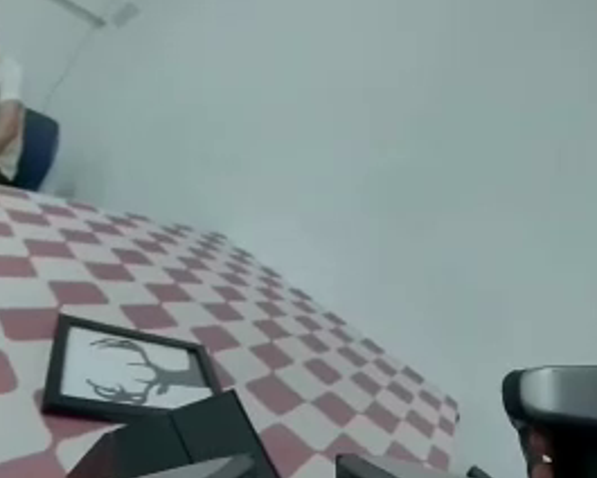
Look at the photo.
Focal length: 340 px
Pixel 330,14 appears at a camera distance of 1189 mm.
Depth comparison of pixel 357,93 and pixel 224,19: the farther is pixel 224,19.
Between pixel 431,402 and pixel 64,32, the one lying at greater depth is pixel 64,32.
The segment joining pixel 330,14 and pixel 431,402 has a length of 1335 mm.
Between pixel 559,397 and pixel 282,129, the one closer to the camera is pixel 559,397.
The distance separating pixel 282,129 and pixel 357,93 is roughly 287 mm.
